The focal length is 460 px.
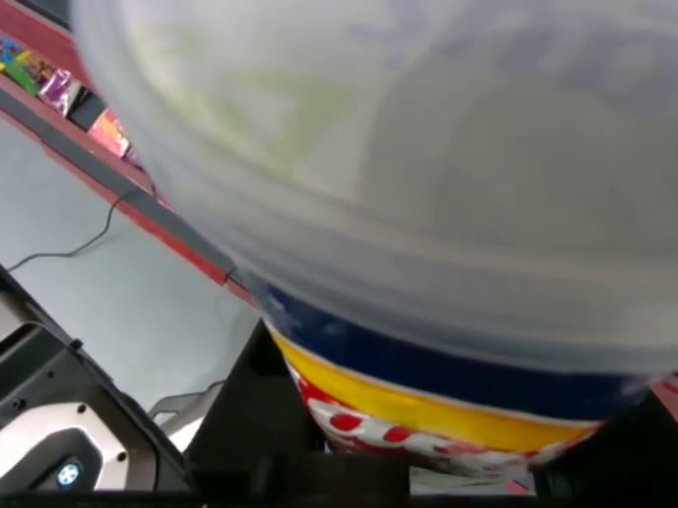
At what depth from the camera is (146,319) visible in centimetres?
136.0

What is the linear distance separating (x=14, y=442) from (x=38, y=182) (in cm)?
138.6

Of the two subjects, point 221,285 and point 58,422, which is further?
point 221,285

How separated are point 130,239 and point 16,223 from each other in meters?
0.41

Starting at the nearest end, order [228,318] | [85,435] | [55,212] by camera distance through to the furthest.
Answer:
[85,435], [228,318], [55,212]

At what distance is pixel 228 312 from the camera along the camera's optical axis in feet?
4.19

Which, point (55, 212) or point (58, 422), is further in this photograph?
point (55, 212)

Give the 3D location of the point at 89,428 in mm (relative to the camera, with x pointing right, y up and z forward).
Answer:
(-231, -163, 453)

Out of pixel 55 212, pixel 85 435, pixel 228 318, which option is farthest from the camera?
pixel 55 212

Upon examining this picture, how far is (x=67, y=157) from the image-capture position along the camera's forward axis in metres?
1.49

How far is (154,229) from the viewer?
4.446 ft

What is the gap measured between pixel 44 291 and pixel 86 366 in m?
1.19

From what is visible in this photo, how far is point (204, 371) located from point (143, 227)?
1.497 ft

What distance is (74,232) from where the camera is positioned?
1.50 meters

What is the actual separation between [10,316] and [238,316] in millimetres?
797

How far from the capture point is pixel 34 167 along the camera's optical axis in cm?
160.4

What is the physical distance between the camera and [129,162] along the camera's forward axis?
2.988 ft

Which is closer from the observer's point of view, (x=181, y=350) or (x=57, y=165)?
(x=181, y=350)

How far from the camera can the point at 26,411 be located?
45.4 cm

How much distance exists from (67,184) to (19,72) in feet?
1.81

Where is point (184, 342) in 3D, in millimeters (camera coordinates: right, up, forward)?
(-416, -242, 1302)

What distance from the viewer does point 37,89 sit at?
3.386 feet

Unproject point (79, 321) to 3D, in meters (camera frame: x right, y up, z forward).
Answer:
(-0.751, -0.197, 1.421)
